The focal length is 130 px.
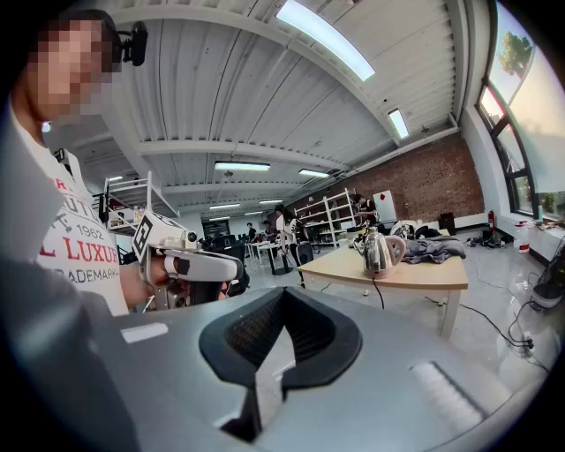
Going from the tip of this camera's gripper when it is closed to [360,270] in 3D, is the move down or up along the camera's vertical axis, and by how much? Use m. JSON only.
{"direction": "down", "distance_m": 0.216}

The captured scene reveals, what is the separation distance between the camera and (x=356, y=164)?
407.3 centimetres

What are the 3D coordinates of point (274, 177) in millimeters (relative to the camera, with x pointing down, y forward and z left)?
(-1529, 4363, 342)

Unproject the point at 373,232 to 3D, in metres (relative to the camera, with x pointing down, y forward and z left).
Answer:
(0.047, 0.580, -0.433)

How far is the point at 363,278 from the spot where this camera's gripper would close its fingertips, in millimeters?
646

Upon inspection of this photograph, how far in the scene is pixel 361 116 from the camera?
1.973m

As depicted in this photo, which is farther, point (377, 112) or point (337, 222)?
point (337, 222)

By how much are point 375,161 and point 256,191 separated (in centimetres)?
418.0

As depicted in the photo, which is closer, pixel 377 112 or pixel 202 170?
pixel 377 112

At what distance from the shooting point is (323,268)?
2.851ft

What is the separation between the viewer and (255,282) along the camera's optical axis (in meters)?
2.985

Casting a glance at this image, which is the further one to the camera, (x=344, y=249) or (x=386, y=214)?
(x=386, y=214)

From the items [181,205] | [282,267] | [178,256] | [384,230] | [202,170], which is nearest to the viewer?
[178,256]

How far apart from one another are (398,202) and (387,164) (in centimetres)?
122.4

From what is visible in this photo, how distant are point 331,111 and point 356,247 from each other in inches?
89.95

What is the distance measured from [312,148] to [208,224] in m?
4.305

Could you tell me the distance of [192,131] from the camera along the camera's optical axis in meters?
1.606

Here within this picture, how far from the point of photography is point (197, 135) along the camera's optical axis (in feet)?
5.652

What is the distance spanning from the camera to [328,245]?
4748mm

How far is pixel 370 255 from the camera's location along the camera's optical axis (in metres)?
0.561

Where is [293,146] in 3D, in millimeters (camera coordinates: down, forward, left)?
(-1762, 2837, -195)

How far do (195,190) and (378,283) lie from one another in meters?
4.421

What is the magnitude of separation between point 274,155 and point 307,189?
253.7cm

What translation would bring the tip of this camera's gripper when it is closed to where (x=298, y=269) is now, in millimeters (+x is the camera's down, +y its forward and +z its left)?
(308, 885, -113)

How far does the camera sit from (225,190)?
4.224 metres

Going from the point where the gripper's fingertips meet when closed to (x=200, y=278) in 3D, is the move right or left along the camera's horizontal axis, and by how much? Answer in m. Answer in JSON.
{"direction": "left", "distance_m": 0.096}

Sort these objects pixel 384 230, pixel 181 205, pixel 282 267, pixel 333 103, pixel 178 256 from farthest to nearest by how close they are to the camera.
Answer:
pixel 181 205, pixel 282 267, pixel 333 103, pixel 384 230, pixel 178 256
